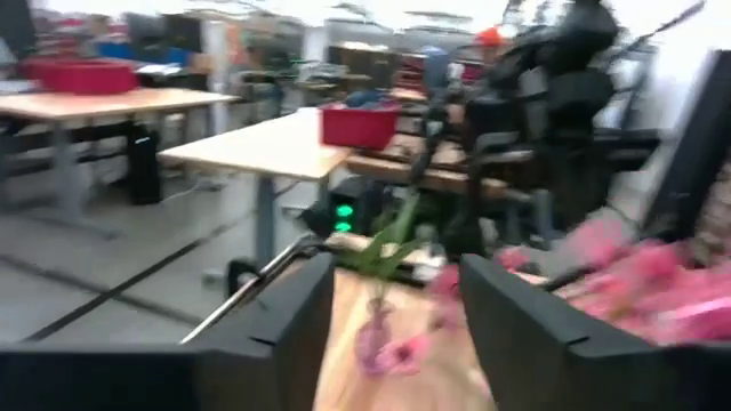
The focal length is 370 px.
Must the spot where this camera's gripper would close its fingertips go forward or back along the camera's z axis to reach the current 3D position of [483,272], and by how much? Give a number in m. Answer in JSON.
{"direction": "back", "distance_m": 0.020}

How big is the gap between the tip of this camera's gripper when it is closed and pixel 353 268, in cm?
76.4

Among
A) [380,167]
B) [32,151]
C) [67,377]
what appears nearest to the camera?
[67,377]

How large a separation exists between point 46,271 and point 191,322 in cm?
106.4

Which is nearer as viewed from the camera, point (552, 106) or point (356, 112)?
point (552, 106)

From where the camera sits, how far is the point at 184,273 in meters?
2.34

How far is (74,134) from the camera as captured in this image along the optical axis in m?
2.91

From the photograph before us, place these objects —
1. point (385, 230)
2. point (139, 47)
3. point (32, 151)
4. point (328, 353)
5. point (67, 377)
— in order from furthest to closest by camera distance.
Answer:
1. point (139, 47)
2. point (32, 151)
3. point (328, 353)
4. point (385, 230)
5. point (67, 377)

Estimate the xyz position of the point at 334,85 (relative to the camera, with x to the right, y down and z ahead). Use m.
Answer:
(-0.470, -1.718, 5.139)

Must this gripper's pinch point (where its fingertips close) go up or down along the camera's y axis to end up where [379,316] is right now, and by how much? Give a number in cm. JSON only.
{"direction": "down", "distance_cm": 14.4}

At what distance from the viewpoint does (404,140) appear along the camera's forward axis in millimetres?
2365

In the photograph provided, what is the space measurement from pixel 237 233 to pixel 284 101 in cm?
293.3

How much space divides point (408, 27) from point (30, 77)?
4031 mm

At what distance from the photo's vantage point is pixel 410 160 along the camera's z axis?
6.438 ft

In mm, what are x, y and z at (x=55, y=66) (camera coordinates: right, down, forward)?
(-2251, -1021, 2633)

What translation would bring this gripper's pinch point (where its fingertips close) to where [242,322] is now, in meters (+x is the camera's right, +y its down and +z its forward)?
(-0.032, 0.001, -0.045)

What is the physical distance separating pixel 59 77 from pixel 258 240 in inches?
82.93

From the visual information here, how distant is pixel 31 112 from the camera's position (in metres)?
2.13

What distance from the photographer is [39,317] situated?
1.84 metres

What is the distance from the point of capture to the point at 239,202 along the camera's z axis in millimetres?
3441

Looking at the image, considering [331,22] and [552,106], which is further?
[331,22]

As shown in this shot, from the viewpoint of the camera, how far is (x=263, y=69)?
5158 millimetres

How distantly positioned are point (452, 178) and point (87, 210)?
294.4cm

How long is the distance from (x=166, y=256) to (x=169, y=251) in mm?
71

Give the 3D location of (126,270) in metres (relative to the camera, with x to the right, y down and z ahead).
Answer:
(-1.516, 0.387, 2.299)

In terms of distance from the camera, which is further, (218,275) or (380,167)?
(218,275)

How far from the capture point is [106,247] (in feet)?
8.23
